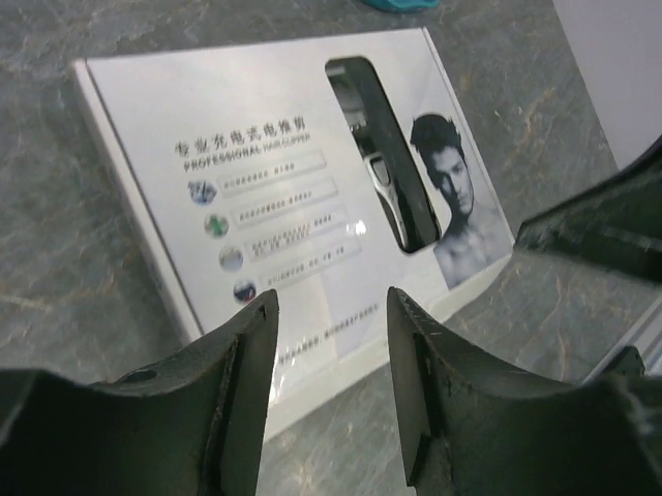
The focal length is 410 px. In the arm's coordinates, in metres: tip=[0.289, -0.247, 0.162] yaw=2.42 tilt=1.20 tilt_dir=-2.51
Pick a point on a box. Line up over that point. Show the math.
Box: pixel (311, 169)
Spot straight below the gripper: (256, 320)
Error right in the picture ≈ 0.030 m
Error up in the picture ≈ 0.097 m
Picture right, in the arm's axes = (cos(yaw), sin(yaw)) = (cos(2.42), sin(2.42)) = (-0.751, 0.661)
Picture up, in the arm's axes = (-sin(yaw), cos(yaw)) = (-0.661, -0.751)
Move = error right × picture right + error up × picture up = 0.030 × (-0.751, 0.661) + 0.097 × (-0.661, -0.751) = (-0.087, -0.053) m
Goal = tip + move = (0.289, -0.247) + (-0.087, -0.053) = (0.202, -0.300) m
Distance to move = √((-0.087)² + (-0.053)²) = 0.102 m
Lined up to begin with (within 0.02 m)? 0.102 ≥ 0.02, so no
